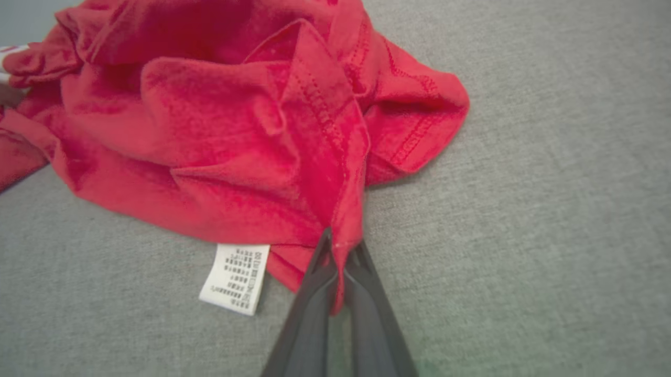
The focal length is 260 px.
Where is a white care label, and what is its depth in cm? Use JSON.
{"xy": [235, 278], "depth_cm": 9.9}
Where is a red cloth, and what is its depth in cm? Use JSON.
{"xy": [251, 131], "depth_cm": 10.3}
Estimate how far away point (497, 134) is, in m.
0.106
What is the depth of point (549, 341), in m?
0.075
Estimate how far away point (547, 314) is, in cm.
7.8
